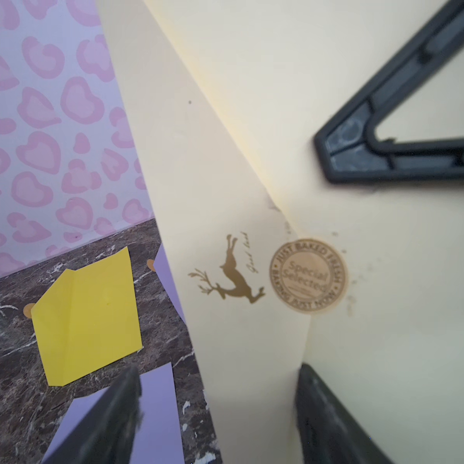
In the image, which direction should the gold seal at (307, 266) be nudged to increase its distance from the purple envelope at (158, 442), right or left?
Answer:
right
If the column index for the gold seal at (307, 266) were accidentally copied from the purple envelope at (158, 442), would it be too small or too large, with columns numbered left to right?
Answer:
too small
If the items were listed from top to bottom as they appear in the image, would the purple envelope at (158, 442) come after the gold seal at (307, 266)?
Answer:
yes
